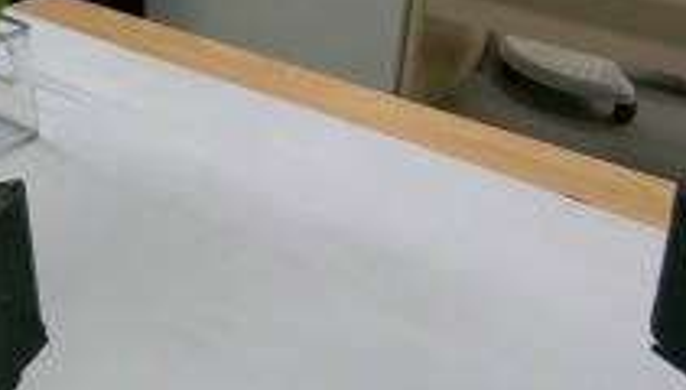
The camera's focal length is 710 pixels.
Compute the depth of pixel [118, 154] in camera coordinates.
Pixel [118, 154] sits 0.424 m from the camera.
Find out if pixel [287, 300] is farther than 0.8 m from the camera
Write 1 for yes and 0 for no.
0
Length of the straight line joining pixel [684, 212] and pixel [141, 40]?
Taking depth into account, pixel [684, 212] and pixel [141, 40] are 0.588 m apart.
